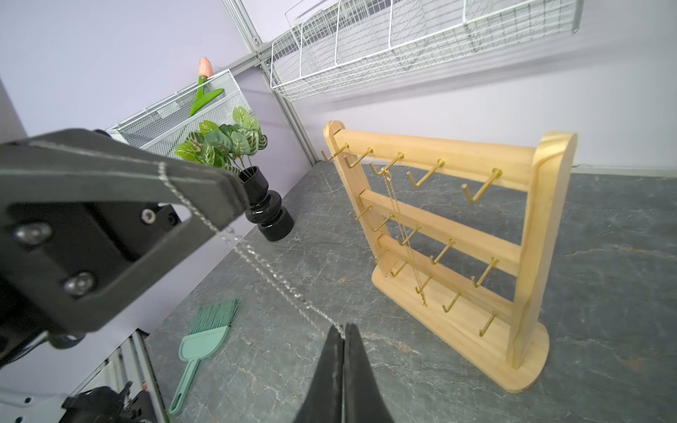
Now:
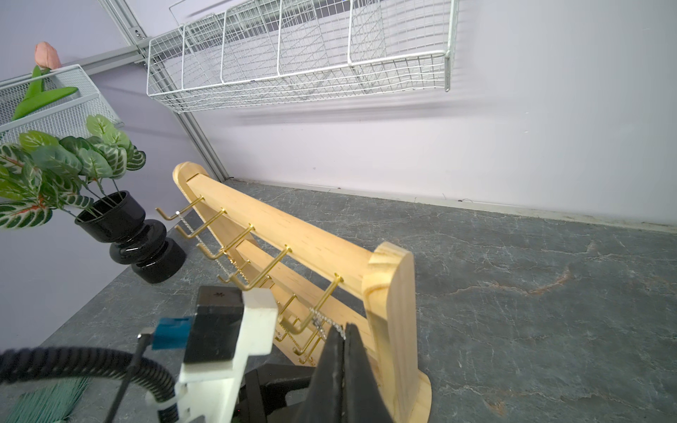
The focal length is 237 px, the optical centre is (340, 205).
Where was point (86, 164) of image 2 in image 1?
[234, 144]
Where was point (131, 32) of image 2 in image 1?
[252, 41]
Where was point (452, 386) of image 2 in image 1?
[573, 338]
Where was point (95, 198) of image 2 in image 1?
[240, 169]
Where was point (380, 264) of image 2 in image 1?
[552, 140]
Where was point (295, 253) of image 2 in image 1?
[447, 165]
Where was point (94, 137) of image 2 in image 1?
[236, 124]
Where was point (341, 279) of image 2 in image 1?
[499, 173]
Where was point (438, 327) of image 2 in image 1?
[553, 285]
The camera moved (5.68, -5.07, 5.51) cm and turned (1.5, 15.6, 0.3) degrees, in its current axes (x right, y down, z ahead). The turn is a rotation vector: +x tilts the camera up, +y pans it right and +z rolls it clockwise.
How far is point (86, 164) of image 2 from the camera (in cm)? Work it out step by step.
Match in image 1: (234, 144)
Lens distortion: small
Without the rotation = (234, 144) rotated by (-1.5, -15.6, -0.3) degrees = (144, 141)
Parallax in x = 144 - 86 = 58 px
Pixels from centre = 144 - 340 = -196 px
Depth = (focal length * move right - pixels from centre * move ahead) / parallax = (237 * 5.68 - (-196) * 5.51) / 58 = (1346.16 - (-1079.96)) / 58 = 2426.12 / 58 = 41.8 cm
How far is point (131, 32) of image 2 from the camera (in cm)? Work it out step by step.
Match in image 1: (252, 41)
Lens distortion: small, but non-square pixels can throw off triangulation
Depth: about 56.9 cm
